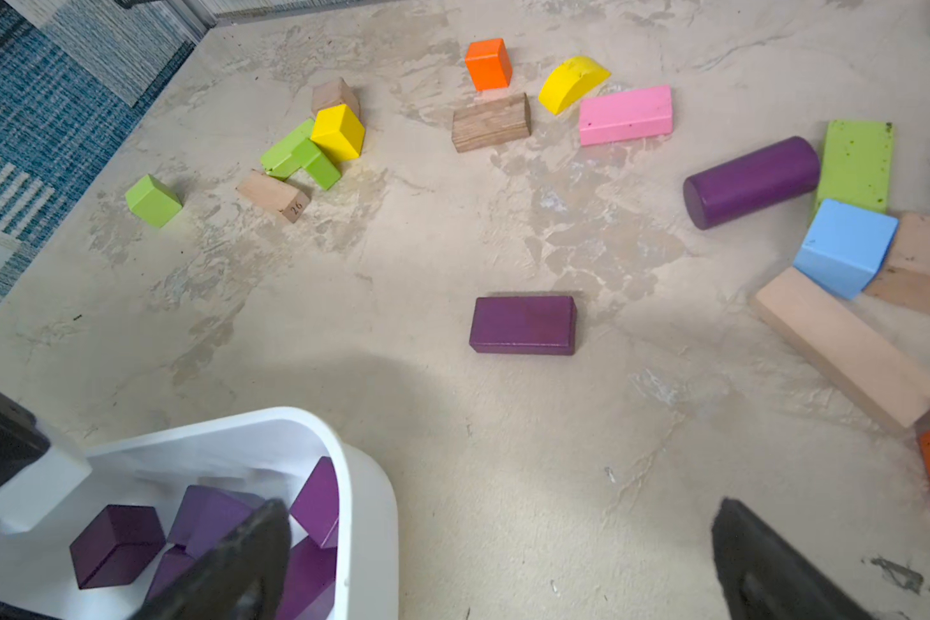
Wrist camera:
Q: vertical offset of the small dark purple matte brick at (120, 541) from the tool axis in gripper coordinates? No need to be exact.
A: Down 14 cm.
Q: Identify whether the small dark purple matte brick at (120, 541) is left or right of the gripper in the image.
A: Left.
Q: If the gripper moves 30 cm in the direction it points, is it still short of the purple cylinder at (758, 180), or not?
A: No.
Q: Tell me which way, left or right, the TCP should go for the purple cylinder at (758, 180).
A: Right.
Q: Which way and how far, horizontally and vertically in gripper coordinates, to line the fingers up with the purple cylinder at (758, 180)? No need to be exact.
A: Right 13 cm; up 3 cm.
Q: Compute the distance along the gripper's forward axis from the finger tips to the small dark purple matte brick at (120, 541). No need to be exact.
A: 9 cm.
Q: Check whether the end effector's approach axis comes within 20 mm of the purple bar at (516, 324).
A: No.
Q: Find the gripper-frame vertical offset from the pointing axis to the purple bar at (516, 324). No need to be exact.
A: Down 4 cm.
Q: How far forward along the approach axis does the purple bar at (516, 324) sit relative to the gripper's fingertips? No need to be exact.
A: 15 cm.
